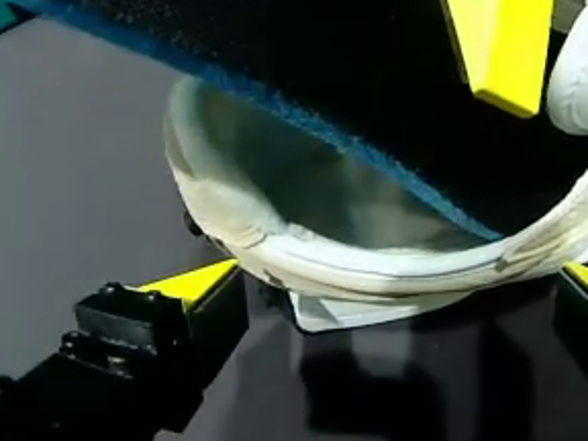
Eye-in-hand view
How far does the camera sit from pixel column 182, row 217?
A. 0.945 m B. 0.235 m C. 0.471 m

B.

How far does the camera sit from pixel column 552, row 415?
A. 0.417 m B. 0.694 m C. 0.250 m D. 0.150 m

D.

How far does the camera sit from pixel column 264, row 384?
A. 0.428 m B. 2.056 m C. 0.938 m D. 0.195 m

D.

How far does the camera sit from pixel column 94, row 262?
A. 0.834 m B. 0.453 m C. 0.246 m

C.

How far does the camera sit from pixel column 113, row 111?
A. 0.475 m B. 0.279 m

B.

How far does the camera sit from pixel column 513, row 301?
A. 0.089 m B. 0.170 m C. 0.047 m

B.

